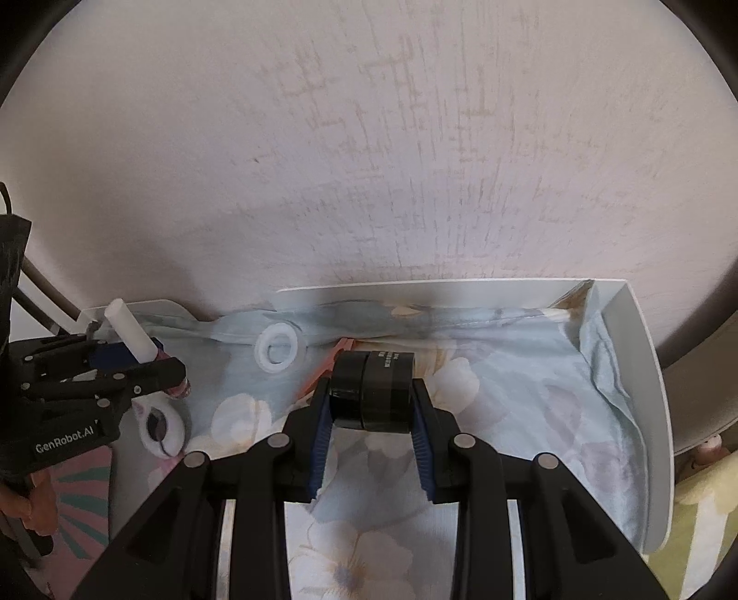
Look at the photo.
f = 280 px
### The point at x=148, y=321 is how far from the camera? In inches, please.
The depth is 11.5 inches.

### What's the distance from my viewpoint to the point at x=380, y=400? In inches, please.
4.2 inches.

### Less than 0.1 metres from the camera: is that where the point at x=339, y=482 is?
no

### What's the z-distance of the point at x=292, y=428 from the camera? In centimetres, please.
Roughly 8.5 centimetres from the viewpoint.

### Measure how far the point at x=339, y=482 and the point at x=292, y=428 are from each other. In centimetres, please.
Approximately 9.9 centimetres.

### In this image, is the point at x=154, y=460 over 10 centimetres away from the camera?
yes

